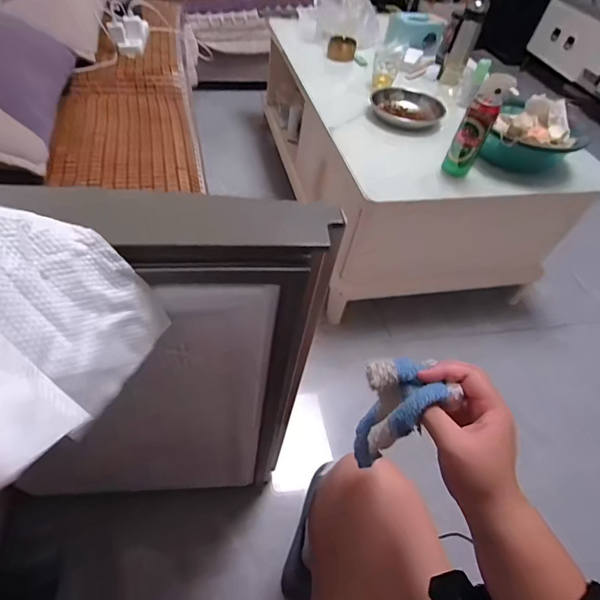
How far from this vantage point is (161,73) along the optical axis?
1.194m

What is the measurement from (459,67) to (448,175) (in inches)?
20.48

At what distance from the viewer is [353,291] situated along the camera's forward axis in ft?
3.633

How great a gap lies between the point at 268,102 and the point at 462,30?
77.3 cm

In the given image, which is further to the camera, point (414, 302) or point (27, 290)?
point (414, 302)

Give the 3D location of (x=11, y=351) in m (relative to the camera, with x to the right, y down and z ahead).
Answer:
(-0.161, 0.029, 0.201)

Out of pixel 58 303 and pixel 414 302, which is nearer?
pixel 58 303

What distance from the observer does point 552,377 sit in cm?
149.1

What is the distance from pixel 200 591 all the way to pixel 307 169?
1.184 m

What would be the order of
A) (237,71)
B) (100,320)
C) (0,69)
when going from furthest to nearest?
(237,71) → (0,69) → (100,320)

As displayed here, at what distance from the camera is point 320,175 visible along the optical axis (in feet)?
3.736

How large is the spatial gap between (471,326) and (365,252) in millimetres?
450

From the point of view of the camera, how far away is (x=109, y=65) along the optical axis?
3.880 feet

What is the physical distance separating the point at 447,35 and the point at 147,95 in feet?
3.192

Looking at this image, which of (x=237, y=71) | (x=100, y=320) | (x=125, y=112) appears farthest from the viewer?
(x=237, y=71)

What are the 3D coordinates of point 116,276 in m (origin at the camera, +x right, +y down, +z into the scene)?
(-0.138, -0.017, 0.279)

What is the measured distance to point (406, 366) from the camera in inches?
13.49

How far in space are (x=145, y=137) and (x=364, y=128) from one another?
0.551 meters

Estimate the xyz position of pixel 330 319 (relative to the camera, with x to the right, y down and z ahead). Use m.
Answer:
(0.086, 0.062, 1.160)

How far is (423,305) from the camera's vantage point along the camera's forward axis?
1.195m

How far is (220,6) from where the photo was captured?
1.792 meters

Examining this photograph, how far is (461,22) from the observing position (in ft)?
4.112
